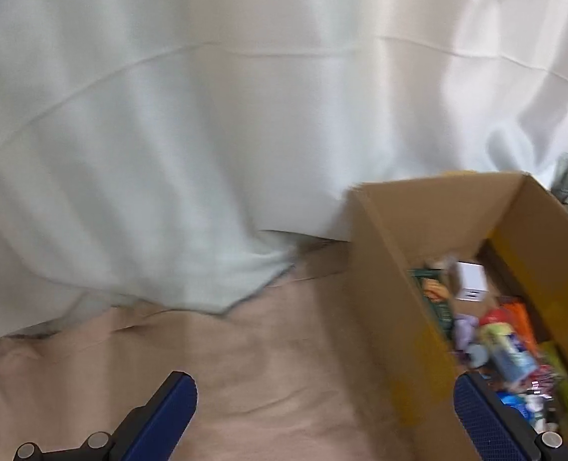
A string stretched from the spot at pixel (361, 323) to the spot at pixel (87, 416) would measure 36.1 centimeters.
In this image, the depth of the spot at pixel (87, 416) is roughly 26.8 centimeters.
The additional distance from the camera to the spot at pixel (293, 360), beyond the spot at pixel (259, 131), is 7.6 centimeters.
